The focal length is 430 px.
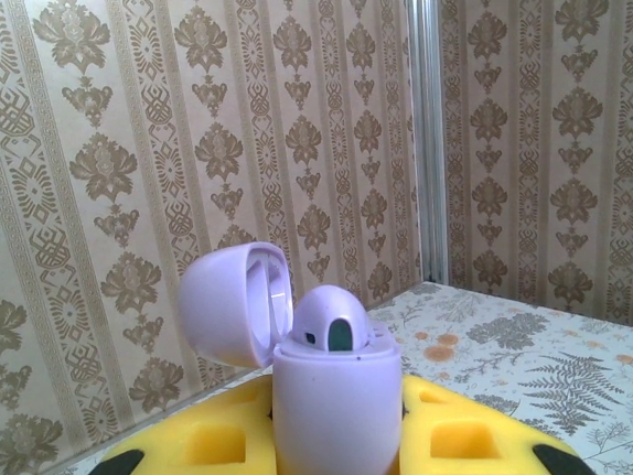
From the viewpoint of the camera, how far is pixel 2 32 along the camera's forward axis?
409 mm

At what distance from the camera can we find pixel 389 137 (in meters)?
0.773

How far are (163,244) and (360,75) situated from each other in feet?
1.372

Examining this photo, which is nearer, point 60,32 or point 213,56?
point 60,32

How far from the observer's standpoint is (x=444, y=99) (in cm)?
78.7

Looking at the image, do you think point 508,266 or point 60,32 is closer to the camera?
point 60,32

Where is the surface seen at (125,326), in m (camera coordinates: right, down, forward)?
(-0.225, 0.105, 0.509)

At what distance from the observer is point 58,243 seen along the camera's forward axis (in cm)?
45.6

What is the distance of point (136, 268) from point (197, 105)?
8.36 inches

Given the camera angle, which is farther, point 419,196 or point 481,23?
point 419,196

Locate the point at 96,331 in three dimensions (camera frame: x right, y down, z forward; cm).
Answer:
(-24.9, 10.6, 48.8)

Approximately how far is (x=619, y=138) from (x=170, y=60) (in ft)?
2.000

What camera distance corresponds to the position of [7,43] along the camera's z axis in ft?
1.351

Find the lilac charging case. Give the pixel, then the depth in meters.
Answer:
(334, 402), 0.057 meters

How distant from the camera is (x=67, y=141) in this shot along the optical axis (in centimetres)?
45.1

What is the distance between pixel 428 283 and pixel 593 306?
0.274m

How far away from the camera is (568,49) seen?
24.17 inches

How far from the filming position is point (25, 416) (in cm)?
45.2
